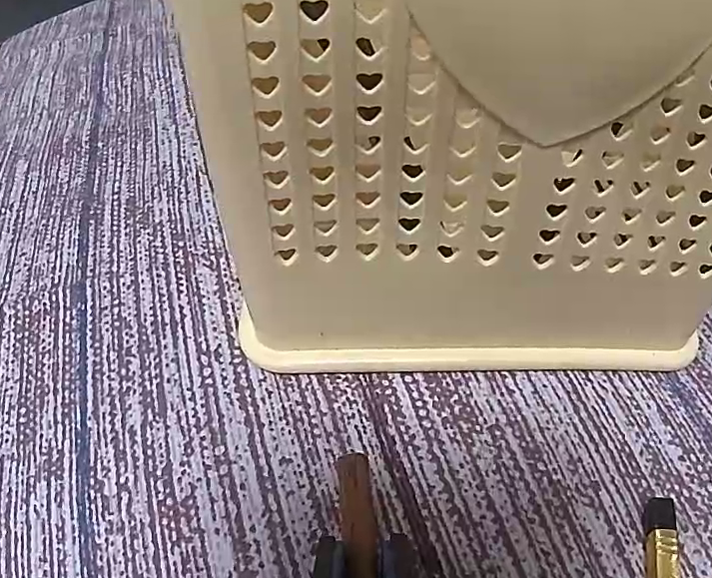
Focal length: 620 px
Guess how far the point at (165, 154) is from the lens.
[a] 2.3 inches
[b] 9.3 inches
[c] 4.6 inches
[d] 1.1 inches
b
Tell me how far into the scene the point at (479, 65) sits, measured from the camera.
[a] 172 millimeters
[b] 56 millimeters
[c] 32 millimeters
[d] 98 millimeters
d
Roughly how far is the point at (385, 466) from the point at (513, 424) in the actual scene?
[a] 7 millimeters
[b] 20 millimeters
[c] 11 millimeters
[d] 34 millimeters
d
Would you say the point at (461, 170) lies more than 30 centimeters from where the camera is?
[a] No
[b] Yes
a
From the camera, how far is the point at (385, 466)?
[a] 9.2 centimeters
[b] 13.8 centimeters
b
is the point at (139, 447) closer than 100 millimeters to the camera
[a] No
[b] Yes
a
